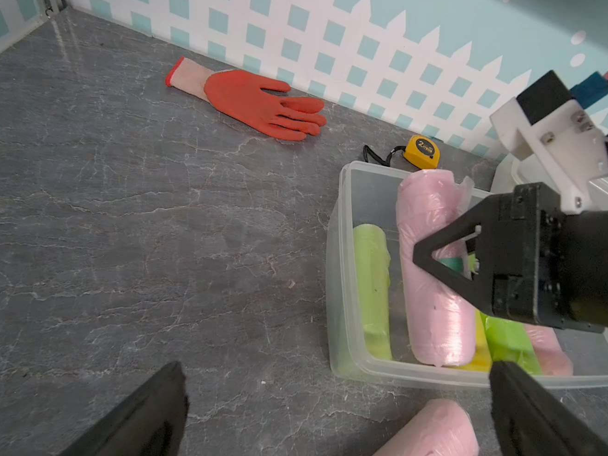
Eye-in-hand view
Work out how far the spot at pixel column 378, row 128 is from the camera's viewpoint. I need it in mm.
~533 millimeters
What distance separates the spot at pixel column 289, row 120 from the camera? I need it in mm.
~456 millimeters
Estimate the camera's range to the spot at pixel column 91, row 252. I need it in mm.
~306 millimeters
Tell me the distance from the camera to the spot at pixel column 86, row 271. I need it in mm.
~297 millimeters
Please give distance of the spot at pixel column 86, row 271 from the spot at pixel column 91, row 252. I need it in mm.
~17 millimeters
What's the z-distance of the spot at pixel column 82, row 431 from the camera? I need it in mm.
~243 millimeters
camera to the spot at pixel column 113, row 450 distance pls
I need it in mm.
~77 millimeters
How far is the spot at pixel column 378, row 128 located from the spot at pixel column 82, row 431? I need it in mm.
~507 millimeters
